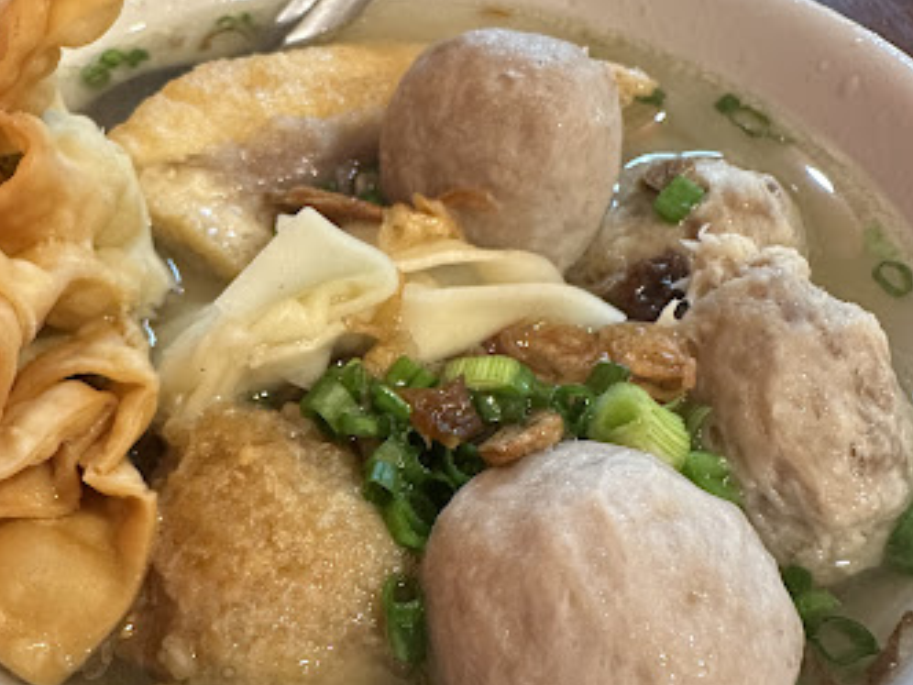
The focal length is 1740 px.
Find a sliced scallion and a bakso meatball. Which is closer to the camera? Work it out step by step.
Sliced scallion: pixel (639, 425), depth ≈ 19.3 cm
Bakso meatball: pixel (609, 639), depth ≈ 16.5 cm
Comparison: 16.5 < 19.3
Answer: bakso meatball
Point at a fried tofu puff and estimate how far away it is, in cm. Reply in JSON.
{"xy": [270, 576], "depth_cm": 19.0}
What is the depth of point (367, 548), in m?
0.192
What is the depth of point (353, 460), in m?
0.202
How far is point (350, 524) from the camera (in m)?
0.193
